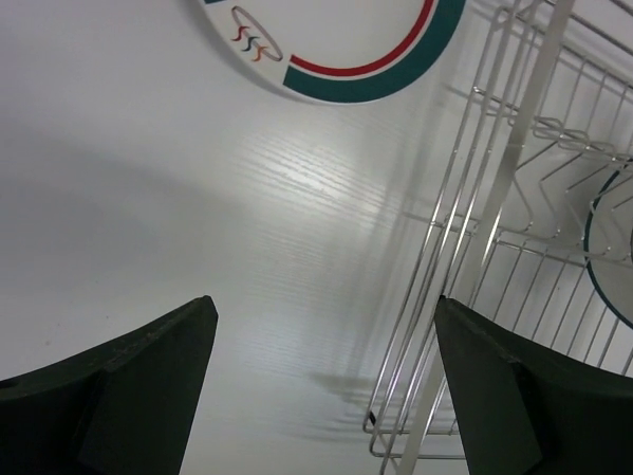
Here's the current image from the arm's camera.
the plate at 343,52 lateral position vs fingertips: 1.0 centimetres to the right.
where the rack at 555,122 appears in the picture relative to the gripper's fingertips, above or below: Above.
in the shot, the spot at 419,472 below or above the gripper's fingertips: Below.
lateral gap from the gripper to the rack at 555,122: 20.7 centimetres to the right.
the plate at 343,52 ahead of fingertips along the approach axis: 21.7 centimetres.
